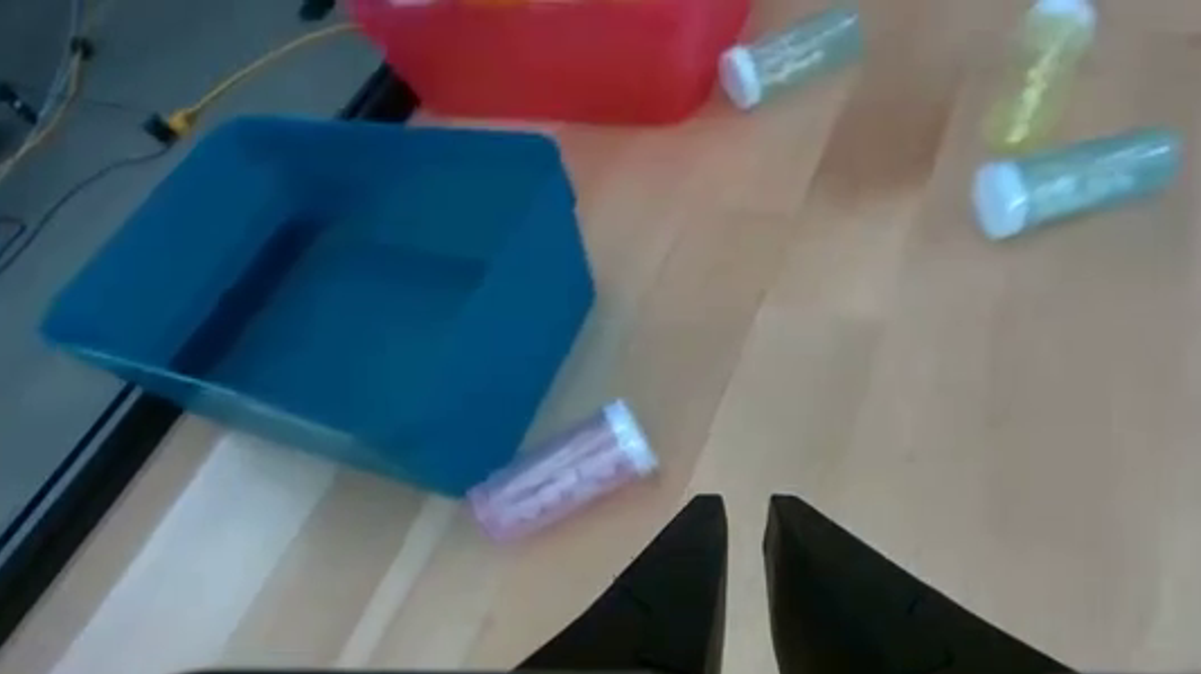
Estimate the purple vial at (562, 472)'s real width, not how big it looks in the image.
0.025 meters
How far does the camera sit from the purple vial at (562, 472)?
0.241 meters
What does the purple vial at (562, 472) measure lengthwise?
0.063 meters
Between the purple vial at (562, 472) and the red bin at (539, 61), how far is it?
0.212 meters
